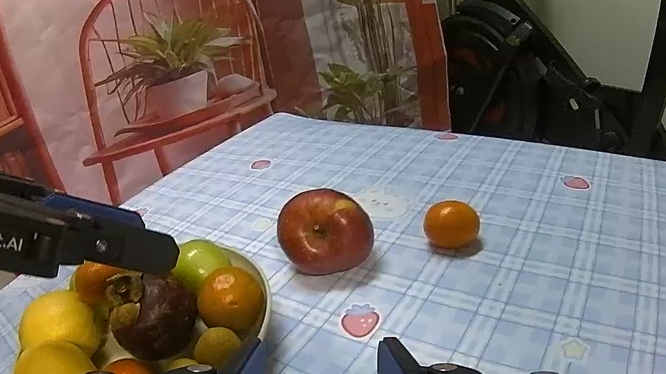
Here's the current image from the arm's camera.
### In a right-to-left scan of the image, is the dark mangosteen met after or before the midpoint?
after

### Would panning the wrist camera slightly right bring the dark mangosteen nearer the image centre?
no

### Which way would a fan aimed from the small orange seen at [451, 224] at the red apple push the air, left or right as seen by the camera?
left

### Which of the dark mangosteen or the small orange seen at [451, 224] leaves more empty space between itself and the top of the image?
the dark mangosteen

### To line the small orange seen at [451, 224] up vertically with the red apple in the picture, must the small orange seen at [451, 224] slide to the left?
yes

